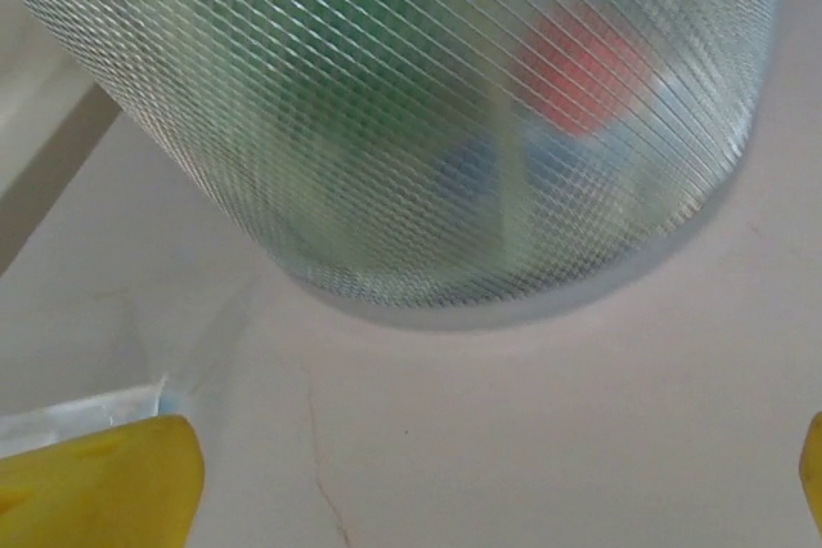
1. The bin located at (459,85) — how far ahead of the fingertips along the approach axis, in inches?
2.1 in.
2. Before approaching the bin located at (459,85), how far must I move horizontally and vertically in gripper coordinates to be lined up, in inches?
Left 0.3 in; up 1.7 in.
